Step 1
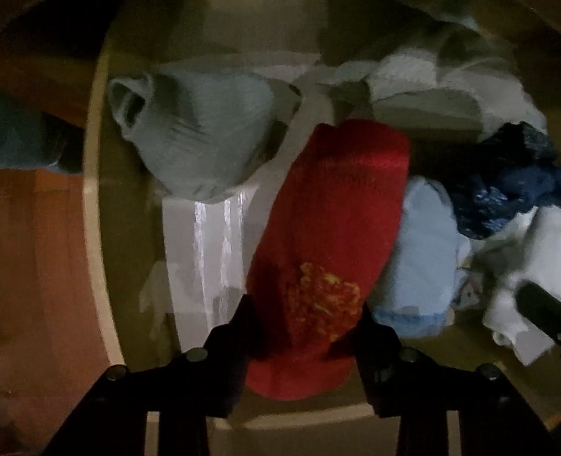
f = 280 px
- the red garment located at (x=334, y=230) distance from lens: 4 inches
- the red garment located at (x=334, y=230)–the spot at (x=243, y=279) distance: 4 inches
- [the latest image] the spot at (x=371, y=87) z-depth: 5 inches
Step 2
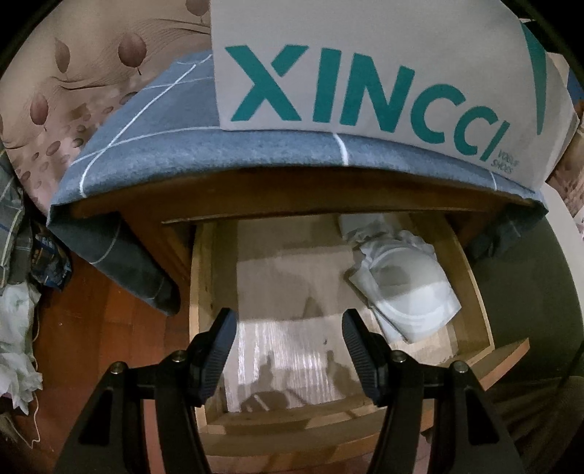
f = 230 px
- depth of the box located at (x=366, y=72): 3 inches
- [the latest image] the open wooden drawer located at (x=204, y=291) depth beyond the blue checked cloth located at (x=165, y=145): 6 inches
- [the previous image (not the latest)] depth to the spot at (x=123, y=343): 5 inches
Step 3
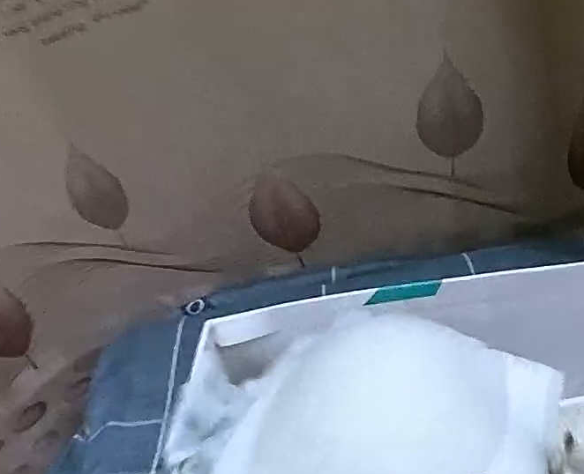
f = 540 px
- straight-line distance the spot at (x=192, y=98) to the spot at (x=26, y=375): 12 inches
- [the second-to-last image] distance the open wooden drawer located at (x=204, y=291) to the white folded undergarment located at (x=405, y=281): 10 inches
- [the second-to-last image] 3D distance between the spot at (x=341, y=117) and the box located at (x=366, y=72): 1 inch
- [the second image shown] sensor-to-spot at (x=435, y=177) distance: 4 inches
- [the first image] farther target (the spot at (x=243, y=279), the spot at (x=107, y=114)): The spot at (x=243, y=279)
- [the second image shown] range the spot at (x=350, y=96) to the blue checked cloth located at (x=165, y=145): 3 inches
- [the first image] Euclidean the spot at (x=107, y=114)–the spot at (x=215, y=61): 3 inches
